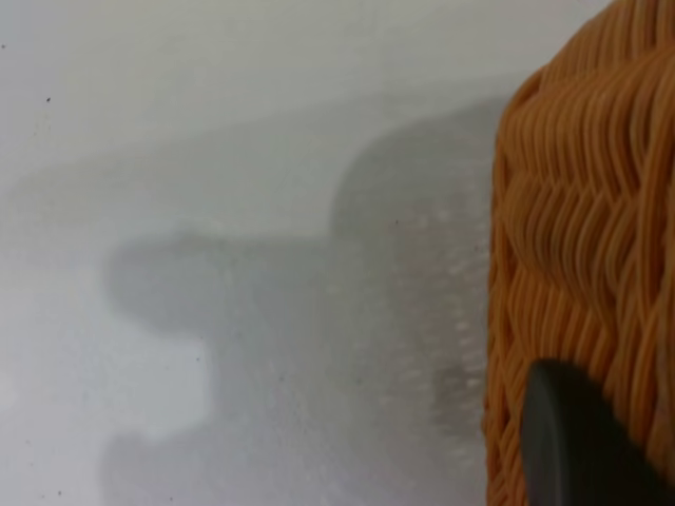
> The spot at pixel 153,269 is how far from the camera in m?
0.156
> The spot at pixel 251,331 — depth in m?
0.159
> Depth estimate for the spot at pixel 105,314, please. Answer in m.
0.152
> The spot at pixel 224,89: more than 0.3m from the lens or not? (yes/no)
No.
